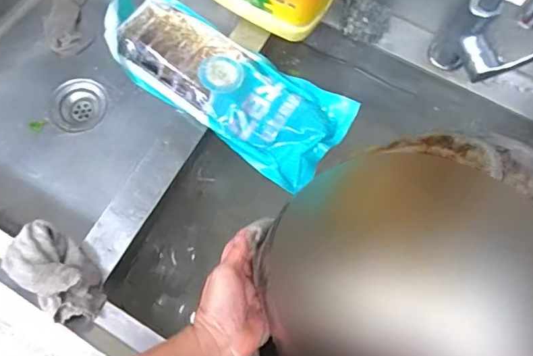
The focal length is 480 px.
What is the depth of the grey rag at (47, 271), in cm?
55.4
